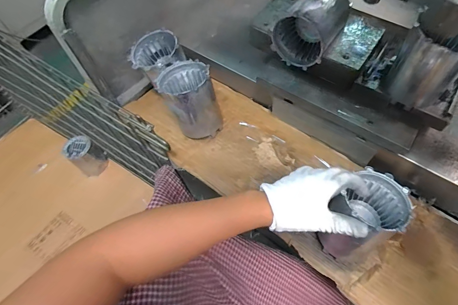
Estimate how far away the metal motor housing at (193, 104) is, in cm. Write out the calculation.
Edges: (178, 62), (198, 139)
Real size ≈ 15.3 cm
Size in the image = √((198 - 178)² + (139 - 62)²) = 80 px
Focal length ≈ 280 px
Distance = focal length × real size / size in the image = 280 × 15.3 / 80 = 53.5 cm
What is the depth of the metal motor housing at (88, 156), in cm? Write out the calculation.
Edges: (68, 139), (103, 171)
Real size ≈ 15.8 cm
Size in the image = √((103 - 68)² + (171 - 139)²) = 47 px
Distance = focal length × real size / size in the image = 280 × 15.8 / 47 = 94.1 cm
